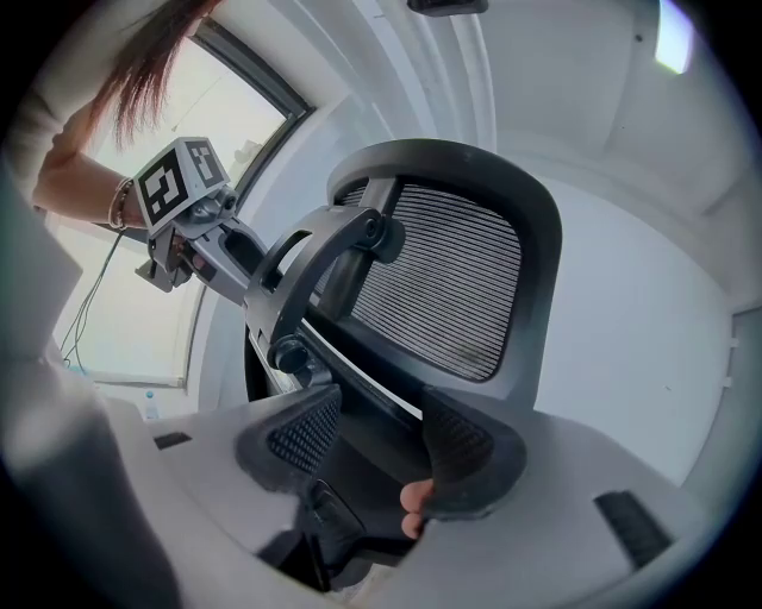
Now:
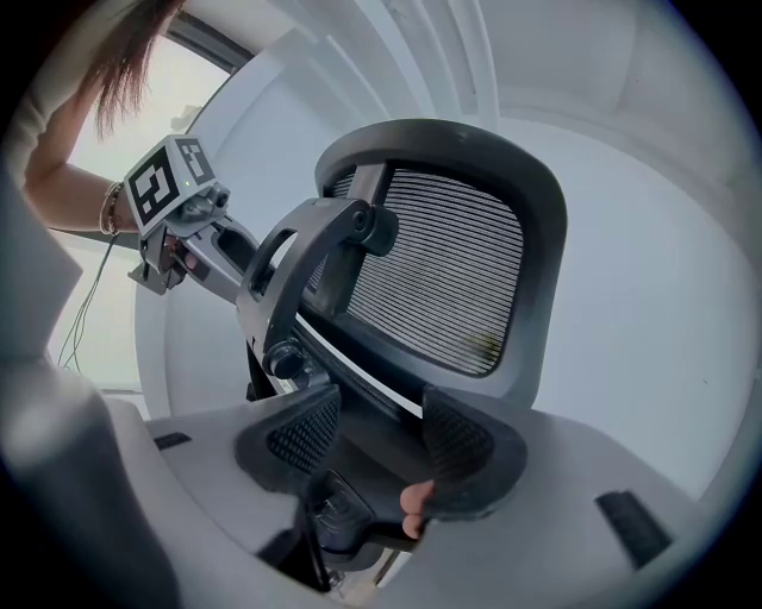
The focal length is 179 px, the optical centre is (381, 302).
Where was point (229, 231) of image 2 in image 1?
moved
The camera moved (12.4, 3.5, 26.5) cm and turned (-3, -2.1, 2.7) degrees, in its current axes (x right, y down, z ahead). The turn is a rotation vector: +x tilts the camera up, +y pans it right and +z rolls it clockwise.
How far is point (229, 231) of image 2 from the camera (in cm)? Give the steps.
Same point in image 1: it moved, so can't triangulate
Estimated depth ≈ 16.4 cm
